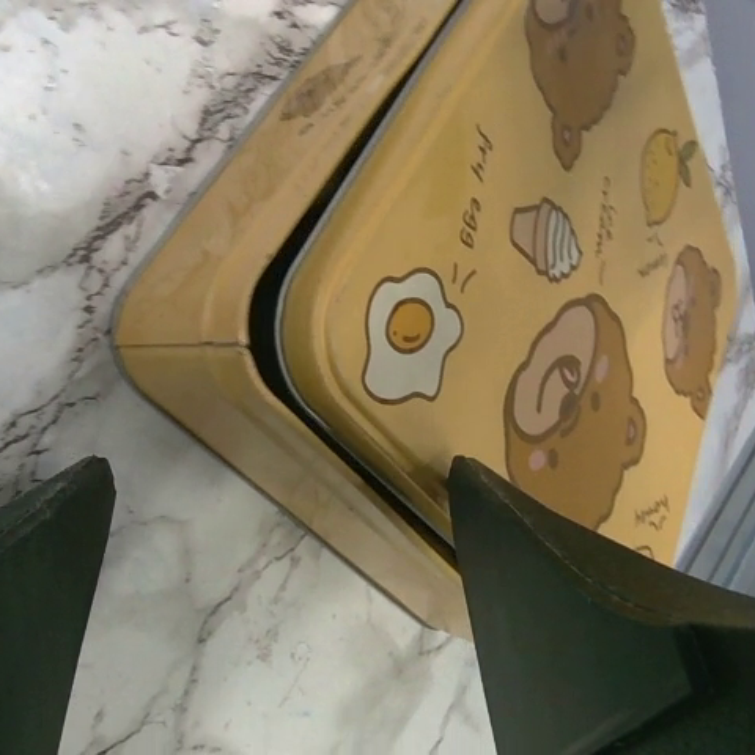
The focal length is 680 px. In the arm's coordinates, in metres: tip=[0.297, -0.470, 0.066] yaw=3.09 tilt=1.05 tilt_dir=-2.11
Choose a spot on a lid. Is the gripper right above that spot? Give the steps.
Lid: pixel (507, 315)
Spot straight below the gripper: (173, 455)
Offset right in the picture ≈ 0.055 m
Offset up in the picture ≈ 0.037 m
Picture right, in the arm's axes = (cos(yaw), sin(yaw)) = (cos(3.09), sin(3.09)) = (-0.999, 0.052)
Picture up, in the arm's axes = (-sin(yaw), cos(yaw)) = (-0.052, -0.999)
Move = offset right * picture right + offset up * picture up = 0.055 * (-0.999, 0.052) + 0.037 * (-0.052, -0.999) = (-0.057, -0.034) m
Target = tip + move = (0.297, -0.470) + (-0.057, -0.034) = (0.240, -0.504) m
Length of the move = sqrt((-0.057)^2 + (-0.034)^2) = 0.066 m
Lined up (within 0.02 m)? 0.066 >= 0.02, so no
